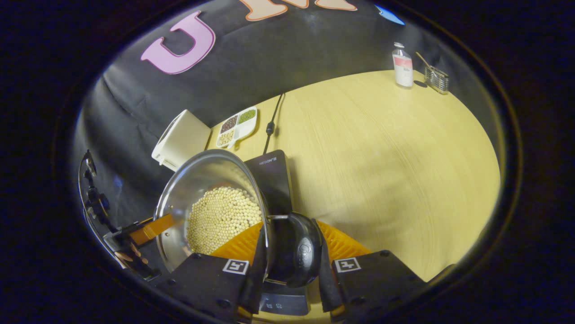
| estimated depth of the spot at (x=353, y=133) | 27.1 cm |
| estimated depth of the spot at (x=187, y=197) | 23.3 cm |
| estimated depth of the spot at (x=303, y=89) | 43.4 cm |
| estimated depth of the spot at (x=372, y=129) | 25.6 cm |
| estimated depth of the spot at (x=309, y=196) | 24.4 cm |
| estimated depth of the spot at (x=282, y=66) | 35.7 cm |
